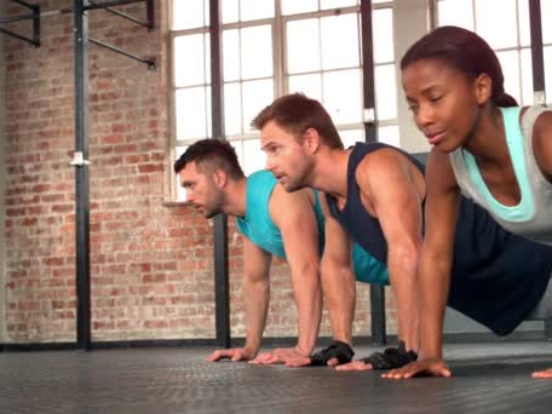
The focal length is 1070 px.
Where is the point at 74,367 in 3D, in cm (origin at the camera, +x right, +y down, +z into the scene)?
(-67, 53, 356)

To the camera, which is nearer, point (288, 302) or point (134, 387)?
point (134, 387)

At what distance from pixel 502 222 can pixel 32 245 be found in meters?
6.67

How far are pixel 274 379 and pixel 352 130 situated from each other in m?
5.42

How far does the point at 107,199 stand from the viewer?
8238mm

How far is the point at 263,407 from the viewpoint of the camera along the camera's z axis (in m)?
1.59

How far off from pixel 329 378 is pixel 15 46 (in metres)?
6.82

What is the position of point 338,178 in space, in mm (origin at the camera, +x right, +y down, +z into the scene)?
(170, -78, 2928)

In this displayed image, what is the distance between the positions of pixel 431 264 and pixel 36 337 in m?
6.55

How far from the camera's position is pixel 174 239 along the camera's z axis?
8.00m

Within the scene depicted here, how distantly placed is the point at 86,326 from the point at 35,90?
2966mm

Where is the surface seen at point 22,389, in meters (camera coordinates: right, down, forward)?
(-0.54, 0.39, 2.29)

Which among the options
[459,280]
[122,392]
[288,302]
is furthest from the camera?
[288,302]

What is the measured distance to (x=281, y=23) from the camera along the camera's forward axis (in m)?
7.97

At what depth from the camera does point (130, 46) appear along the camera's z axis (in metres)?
8.18

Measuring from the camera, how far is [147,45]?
816 centimetres

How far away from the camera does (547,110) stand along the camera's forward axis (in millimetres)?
2076

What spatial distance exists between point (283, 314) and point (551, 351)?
3729 mm

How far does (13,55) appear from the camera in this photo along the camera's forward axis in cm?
859

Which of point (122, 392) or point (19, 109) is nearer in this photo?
point (122, 392)

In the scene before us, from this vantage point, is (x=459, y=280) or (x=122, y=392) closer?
(x=122, y=392)

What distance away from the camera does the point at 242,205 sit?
144 inches

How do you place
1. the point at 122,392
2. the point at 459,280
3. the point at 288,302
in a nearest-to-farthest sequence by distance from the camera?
the point at 122,392, the point at 459,280, the point at 288,302
